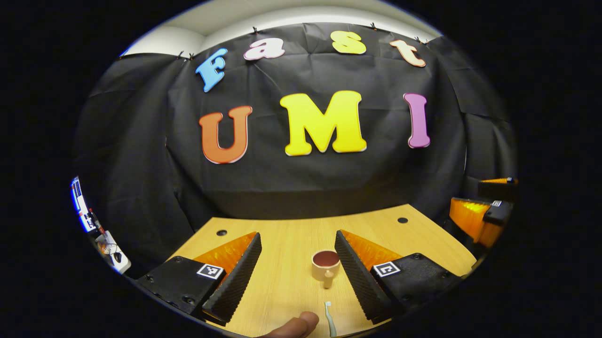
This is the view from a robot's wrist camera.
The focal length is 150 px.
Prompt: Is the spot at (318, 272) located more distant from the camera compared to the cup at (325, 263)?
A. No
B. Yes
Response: A

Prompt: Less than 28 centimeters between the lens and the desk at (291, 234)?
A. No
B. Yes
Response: A

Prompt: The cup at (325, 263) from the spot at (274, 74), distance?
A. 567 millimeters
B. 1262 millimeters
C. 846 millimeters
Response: C

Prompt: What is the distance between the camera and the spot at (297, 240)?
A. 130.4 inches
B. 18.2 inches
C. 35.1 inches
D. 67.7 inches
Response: B

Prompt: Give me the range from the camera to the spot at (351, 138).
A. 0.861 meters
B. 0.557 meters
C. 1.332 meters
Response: B

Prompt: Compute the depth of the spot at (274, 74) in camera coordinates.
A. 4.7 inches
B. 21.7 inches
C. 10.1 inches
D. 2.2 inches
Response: B

